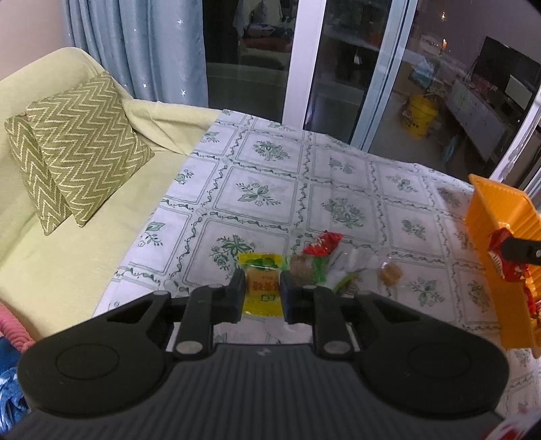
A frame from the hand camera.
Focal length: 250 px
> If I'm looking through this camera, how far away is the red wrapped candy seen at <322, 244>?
The camera is 237 mm from the red wrapped candy seen at <322, 244>.
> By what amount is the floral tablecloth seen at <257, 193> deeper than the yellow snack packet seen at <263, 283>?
157 mm farther.
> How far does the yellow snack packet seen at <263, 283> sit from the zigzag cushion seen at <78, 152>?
About 703 mm.
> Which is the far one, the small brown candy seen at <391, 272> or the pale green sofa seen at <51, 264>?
The pale green sofa is deeper.
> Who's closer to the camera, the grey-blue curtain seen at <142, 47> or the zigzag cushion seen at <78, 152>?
The zigzag cushion, I think.
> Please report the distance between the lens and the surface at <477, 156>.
1385 mm from the camera.
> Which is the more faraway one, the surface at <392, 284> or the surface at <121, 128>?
The surface at <121, 128> is the farther one.
